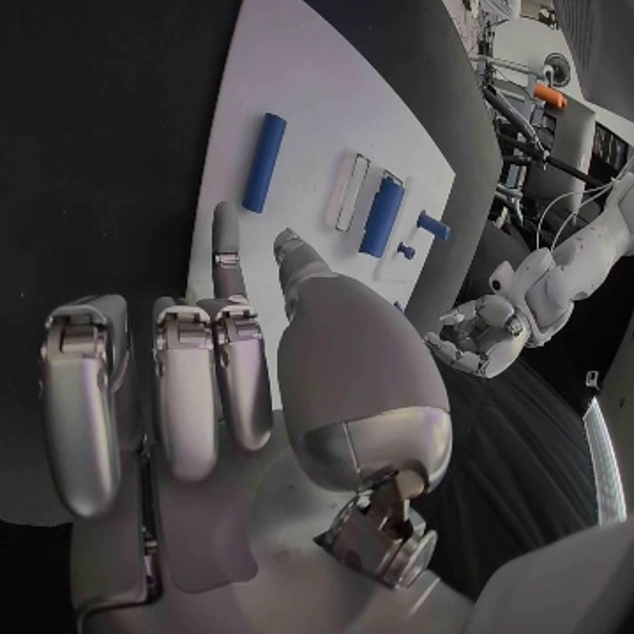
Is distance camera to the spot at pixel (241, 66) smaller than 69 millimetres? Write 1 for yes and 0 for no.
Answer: 0
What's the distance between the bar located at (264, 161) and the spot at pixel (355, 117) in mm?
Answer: 99 millimetres.
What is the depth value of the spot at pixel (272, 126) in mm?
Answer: 119 millimetres.
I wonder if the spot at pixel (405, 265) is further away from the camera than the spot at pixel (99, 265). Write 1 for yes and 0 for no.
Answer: 1
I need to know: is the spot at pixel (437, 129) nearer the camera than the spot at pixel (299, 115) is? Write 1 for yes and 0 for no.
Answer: 0
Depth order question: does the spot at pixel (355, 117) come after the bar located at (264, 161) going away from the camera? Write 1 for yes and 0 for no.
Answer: 1
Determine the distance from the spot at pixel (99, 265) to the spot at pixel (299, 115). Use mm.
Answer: 159 millimetres.
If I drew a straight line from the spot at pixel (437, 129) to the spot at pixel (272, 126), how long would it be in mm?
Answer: 266 millimetres.
